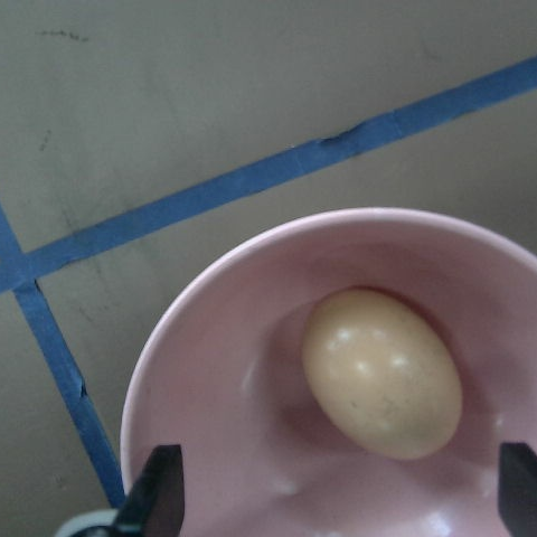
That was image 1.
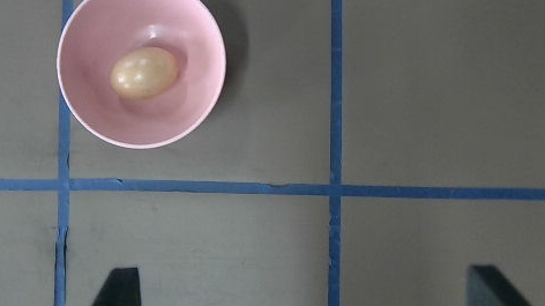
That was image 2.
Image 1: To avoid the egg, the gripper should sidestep left.
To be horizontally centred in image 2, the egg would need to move right.
